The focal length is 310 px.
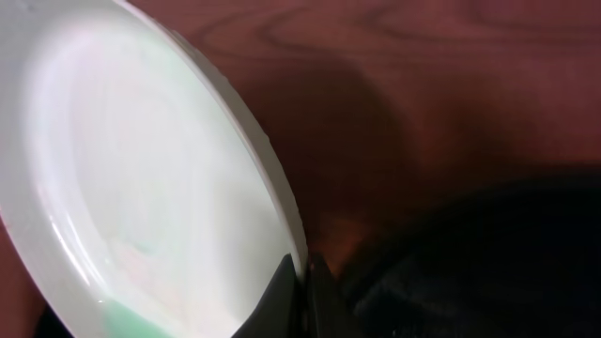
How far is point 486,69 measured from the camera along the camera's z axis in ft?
0.79

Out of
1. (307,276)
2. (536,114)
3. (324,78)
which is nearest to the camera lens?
(307,276)

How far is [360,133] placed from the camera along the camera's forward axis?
0.26 metres

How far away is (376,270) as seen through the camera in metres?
0.20

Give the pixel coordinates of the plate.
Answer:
(142, 178)

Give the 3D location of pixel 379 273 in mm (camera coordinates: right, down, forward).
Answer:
(53, 69, 197)

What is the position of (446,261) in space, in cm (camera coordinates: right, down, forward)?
(9.3, 5.9, 19.0)

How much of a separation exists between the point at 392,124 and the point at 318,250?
0.12 m

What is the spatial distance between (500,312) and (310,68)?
9.56 inches

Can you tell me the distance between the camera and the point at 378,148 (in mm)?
245

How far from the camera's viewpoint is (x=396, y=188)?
0.749ft

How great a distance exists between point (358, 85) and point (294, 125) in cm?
6.7

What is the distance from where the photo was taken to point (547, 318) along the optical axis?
6.64 inches

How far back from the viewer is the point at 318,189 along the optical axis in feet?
0.81

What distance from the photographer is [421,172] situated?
0.746 ft

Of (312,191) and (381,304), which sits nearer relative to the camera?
(381,304)

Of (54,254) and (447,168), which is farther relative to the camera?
(447,168)
